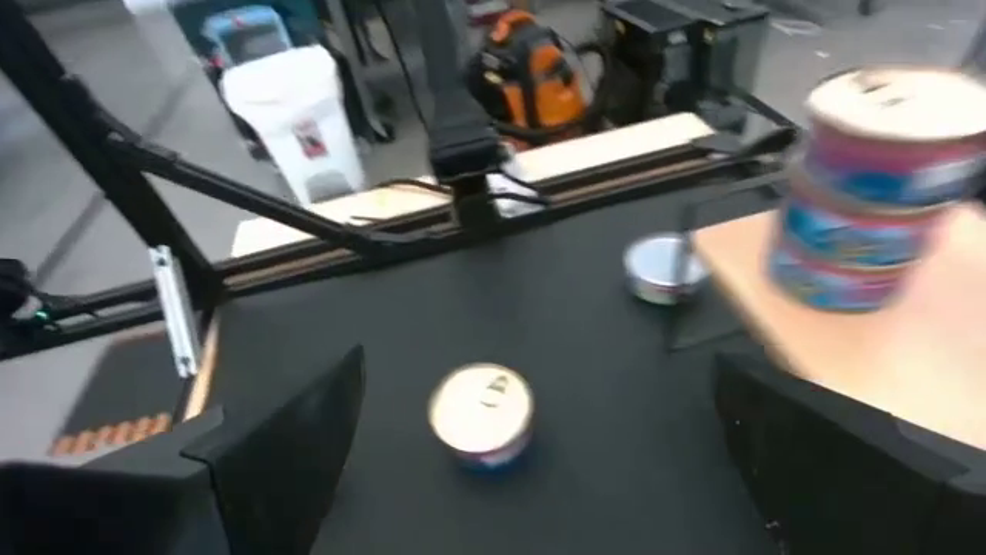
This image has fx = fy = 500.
How should the pink salmon tin seen at column 895, row 151 be displaced, using the camera's left/right, up/down and forward/back directions, so that it sits where the pull-tab lid seen at column 909, row 105 is? (in cm) -> 1.1 cm to the right, 2.4 cm up, 0.6 cm forward.
Need to move the gripper toward the blue-labelled tin seen at column 834, row 287 — which way sideways should it go? -> Right.
Is it true that advancing the gripper 40 cm would make its fingertips overshoot the blue-labelled tin seen at column 834, row 287? -> Yes.
Picture-wise, does getting the blue-labelled tin seen at column 834, row 287 to the pull-tab lid require moving it down or up? -> Up.
